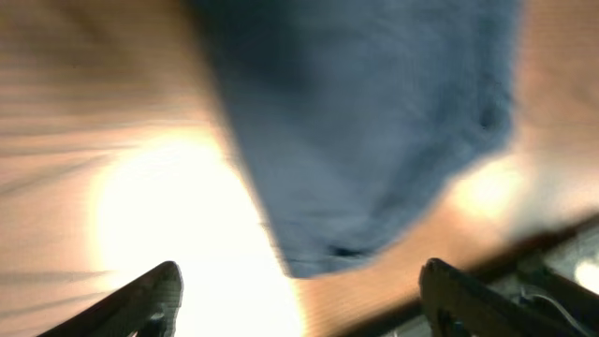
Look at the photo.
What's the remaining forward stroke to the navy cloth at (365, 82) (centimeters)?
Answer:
Approx. 14.9 centimeters.
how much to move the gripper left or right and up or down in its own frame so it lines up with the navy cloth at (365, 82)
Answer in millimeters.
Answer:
Move 46 millimeters right and 33 millimeters up.
